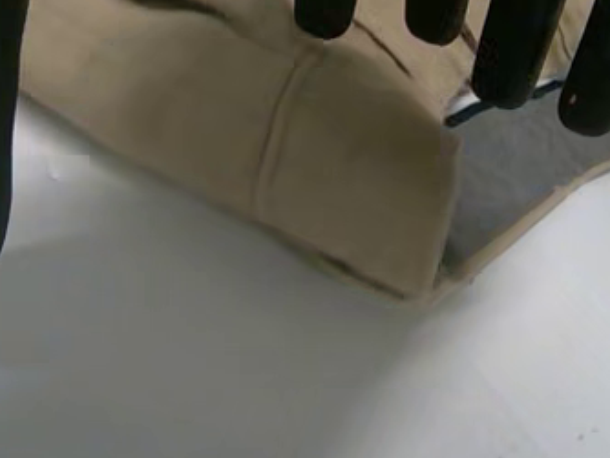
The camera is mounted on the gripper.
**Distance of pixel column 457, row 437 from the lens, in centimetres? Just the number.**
16.3

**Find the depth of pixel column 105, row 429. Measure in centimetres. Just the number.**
12.5

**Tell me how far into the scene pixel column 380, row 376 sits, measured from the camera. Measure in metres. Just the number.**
0.163

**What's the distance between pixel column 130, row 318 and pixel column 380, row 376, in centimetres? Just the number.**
5.8

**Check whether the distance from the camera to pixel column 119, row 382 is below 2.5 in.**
no

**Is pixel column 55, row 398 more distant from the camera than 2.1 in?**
yes

